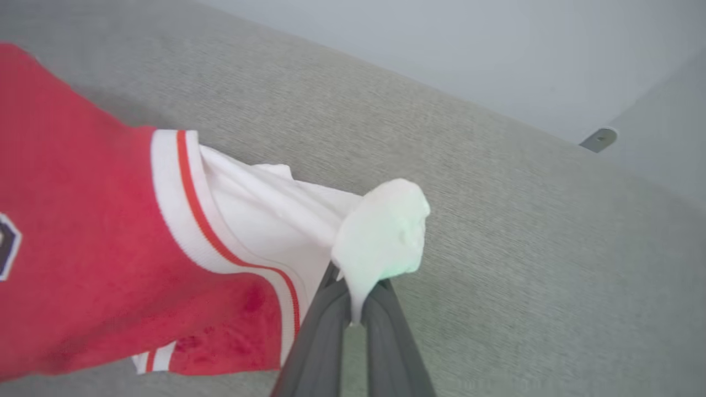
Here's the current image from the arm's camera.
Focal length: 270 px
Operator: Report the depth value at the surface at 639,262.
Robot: The surface at 639,262 appears at a camera distance of 214 millimeters.
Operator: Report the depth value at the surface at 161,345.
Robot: The surface at 161,345 appears at a camera distance of 139 millimeters.
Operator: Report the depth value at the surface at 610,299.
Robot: The surface at 610,299 appears at a camera distance of 194 millimeters.
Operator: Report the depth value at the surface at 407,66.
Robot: The surface at 407,66 appears at a camera distance of 418 millimeters.
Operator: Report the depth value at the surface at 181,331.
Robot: The surface at 181,331 appears at a camera distance of 142 millimeters.
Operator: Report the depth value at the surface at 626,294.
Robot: The surface at 626,294 appears at a camera distance of 198 millimeters.
